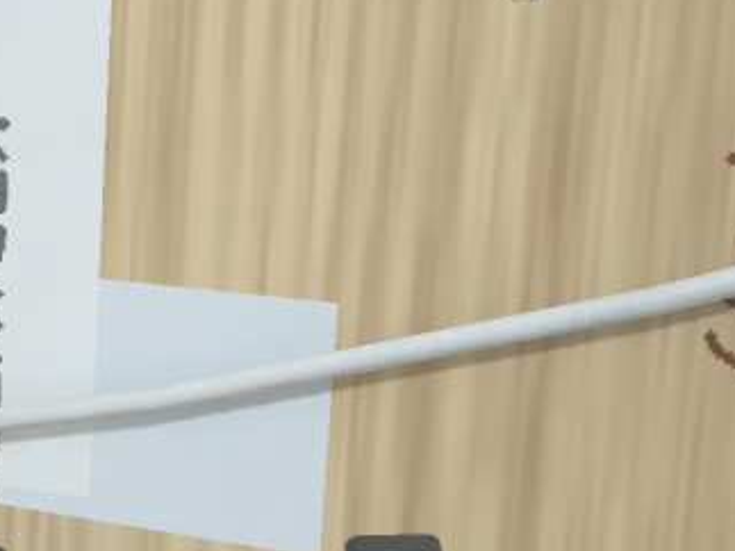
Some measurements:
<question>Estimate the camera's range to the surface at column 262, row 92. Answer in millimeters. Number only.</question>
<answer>120</answer>
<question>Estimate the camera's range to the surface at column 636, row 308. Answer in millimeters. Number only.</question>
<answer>112</answer>
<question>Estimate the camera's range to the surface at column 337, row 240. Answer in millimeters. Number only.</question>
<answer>120</answer>
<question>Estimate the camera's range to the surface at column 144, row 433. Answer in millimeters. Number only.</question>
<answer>127</answer>
